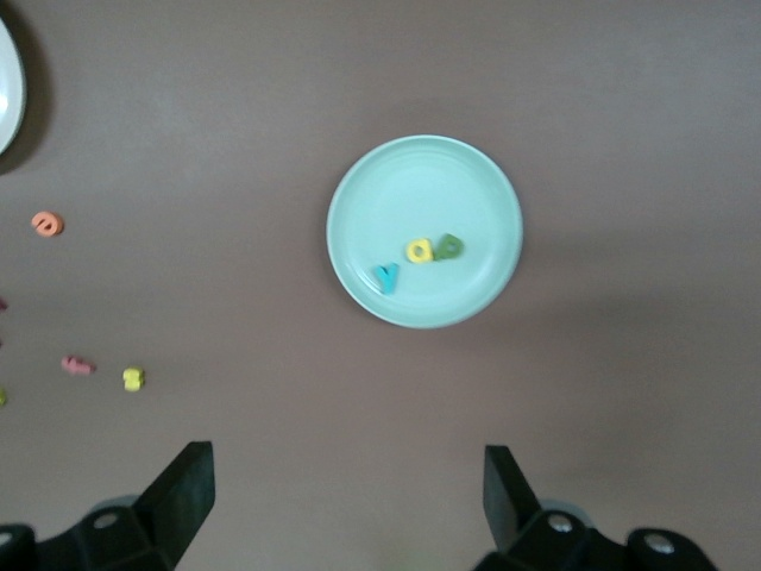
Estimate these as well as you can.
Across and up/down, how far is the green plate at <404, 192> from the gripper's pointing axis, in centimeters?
Move 3.6 cm right and 12.2 cm up.

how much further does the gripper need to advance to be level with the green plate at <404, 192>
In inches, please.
13.2 in more.

